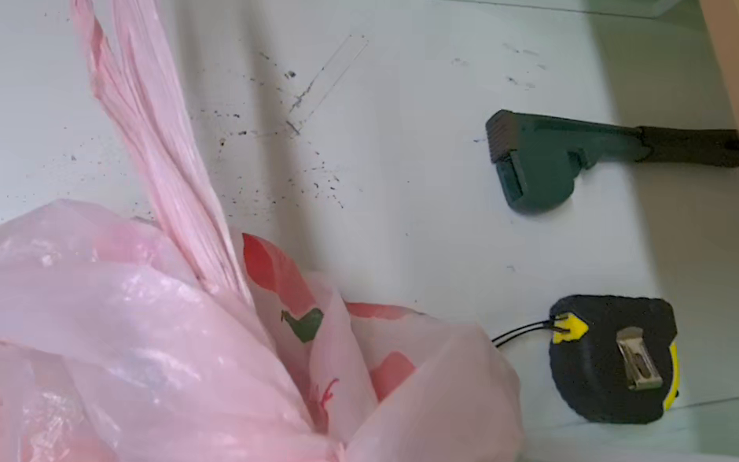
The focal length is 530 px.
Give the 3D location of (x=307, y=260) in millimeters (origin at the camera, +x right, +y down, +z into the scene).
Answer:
(-37, 16, 296)

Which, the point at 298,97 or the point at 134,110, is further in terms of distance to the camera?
the point at 298,97

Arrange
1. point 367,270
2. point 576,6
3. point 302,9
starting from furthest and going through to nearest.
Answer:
point 576,6 > point 302,9 > point 367,270

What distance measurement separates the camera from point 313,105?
32.7 centimetres

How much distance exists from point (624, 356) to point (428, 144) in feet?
0.523

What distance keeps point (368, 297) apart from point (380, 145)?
0.299 ft

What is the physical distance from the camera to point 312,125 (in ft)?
1.060

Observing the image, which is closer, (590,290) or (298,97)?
(298,97)

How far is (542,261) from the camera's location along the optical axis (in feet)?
1.199

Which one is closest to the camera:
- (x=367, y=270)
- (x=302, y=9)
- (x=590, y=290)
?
(x=367, y=270)

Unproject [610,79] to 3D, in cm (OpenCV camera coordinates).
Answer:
(16.9, -10.2, 43.9)

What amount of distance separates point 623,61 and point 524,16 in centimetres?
8.6

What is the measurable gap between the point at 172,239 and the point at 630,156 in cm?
35.7

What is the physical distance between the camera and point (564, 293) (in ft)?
1.200

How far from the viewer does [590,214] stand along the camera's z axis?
39.3 cm

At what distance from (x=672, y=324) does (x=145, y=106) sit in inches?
12.90

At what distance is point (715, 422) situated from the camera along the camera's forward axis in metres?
0.386

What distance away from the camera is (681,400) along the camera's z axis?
0.379m

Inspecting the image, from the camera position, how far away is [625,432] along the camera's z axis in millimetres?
354

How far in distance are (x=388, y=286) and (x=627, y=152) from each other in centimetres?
19.9

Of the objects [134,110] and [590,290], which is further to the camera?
[590,290]

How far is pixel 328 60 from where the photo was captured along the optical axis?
341 millimetres

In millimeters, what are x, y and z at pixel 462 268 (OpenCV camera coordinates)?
(53, 23, 339)
